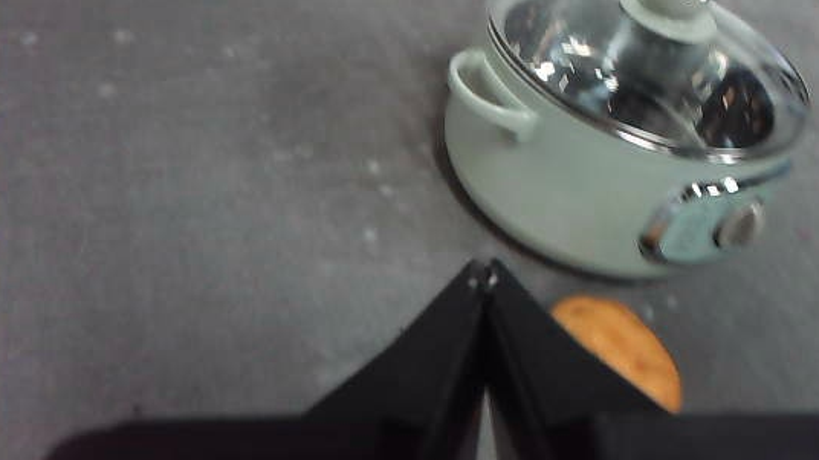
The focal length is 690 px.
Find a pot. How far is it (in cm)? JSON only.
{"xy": [561, 153], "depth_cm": 42.2}
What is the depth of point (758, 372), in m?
0.472
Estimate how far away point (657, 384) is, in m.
0.381
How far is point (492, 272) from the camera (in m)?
0.126
